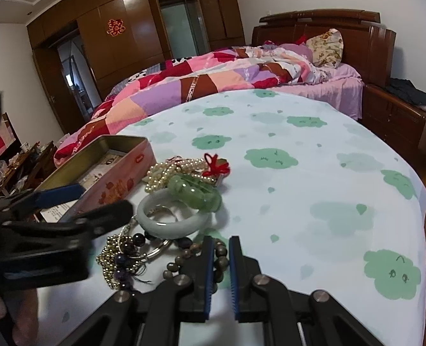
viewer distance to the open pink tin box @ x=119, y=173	9 in.
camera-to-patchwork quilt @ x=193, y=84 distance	36 in.
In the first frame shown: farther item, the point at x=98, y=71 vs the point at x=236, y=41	The point at x=236, y=41.
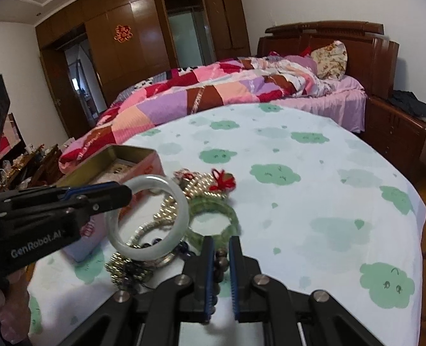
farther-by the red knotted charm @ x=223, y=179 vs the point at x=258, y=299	8 in.
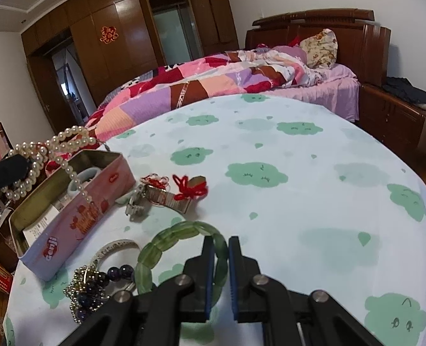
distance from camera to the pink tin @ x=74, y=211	7 in.
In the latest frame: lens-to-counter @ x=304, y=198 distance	7 in.
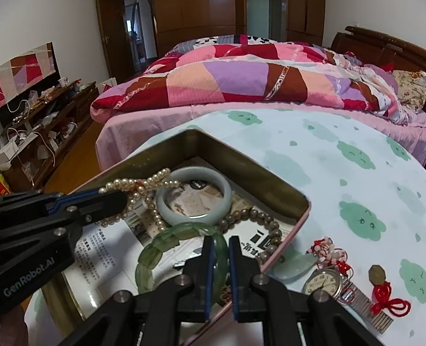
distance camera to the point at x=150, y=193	8 in.
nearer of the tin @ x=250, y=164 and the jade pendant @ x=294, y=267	The jade pendant.
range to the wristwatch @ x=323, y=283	4 in.
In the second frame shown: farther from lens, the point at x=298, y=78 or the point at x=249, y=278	The point at x=298, y=78.
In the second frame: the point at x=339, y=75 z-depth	43 in.
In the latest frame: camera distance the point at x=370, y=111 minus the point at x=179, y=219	22 in.
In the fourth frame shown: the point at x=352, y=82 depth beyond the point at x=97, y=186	24 in.
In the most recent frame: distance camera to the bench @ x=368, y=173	8 in.
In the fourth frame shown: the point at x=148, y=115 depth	27 in.
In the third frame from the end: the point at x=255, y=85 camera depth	41 in.
